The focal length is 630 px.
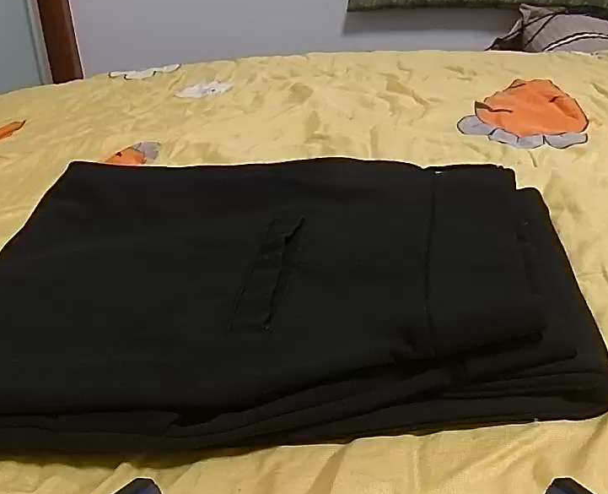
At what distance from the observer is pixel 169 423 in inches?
7.94

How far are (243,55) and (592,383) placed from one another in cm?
145.6

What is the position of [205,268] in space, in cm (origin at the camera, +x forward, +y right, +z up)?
(27.6, -4.4, -0.9)

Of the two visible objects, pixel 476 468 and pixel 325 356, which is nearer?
pixel 476 468

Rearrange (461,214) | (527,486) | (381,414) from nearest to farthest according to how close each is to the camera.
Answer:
(527,486) → (381,414) → (461,214)

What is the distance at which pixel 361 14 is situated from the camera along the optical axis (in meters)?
1.418

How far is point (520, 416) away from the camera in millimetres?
200

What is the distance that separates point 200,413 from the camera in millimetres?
203

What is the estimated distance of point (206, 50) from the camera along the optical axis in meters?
1.544

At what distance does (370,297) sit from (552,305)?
72 millimetres

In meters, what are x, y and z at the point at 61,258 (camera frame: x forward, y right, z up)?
(0.306, -0.125, -0.003)

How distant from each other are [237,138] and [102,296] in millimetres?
263

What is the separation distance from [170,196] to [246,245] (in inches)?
3.12

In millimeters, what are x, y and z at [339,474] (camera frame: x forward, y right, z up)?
(190, 11, -72)

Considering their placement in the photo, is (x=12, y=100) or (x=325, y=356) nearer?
(x=325, y=356)

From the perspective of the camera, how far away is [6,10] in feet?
4.538

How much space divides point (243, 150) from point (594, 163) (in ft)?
0.835

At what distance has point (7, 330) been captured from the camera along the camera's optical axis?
0.833 feet

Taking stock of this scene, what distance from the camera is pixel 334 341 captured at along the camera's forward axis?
0.217 meters

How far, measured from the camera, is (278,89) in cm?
63.9

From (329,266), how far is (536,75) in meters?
0.477

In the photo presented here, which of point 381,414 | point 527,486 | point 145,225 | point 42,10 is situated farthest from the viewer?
point 42,10

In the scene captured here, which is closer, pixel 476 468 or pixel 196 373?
pixel 476 468
